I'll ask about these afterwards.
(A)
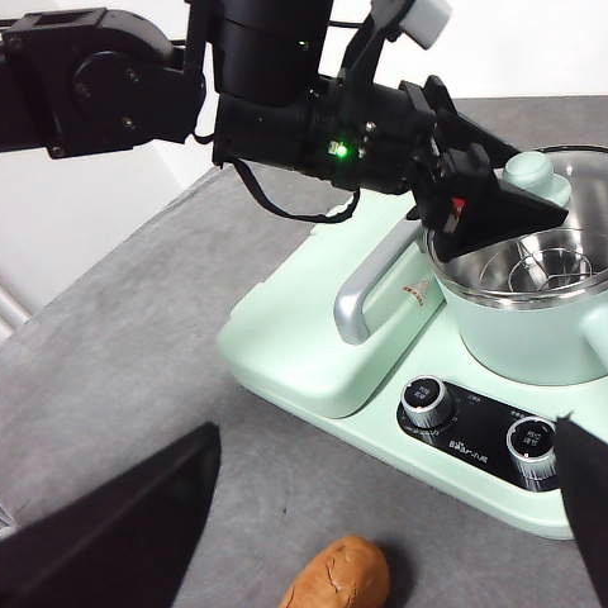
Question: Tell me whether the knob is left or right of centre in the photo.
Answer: right

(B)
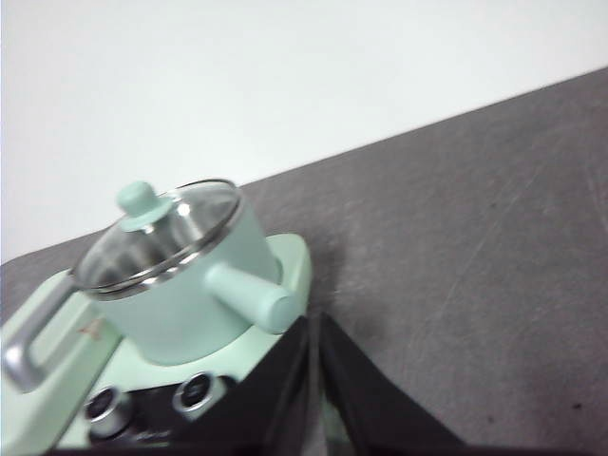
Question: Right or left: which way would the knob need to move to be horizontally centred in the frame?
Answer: right

